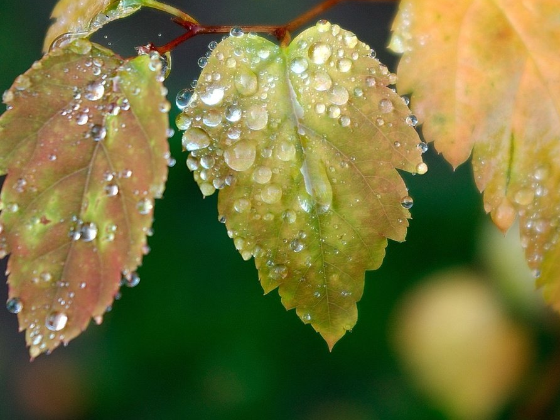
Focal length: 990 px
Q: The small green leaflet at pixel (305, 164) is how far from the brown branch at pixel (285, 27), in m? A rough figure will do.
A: 0.02 m
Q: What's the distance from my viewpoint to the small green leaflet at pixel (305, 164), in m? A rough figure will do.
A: 0.12 m
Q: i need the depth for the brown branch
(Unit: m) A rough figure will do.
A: 0.13 m
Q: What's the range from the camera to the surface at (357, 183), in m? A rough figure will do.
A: 0.12 m
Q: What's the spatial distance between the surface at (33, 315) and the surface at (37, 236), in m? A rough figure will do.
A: 0.01 m
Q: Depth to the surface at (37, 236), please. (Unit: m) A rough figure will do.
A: 0.12 m
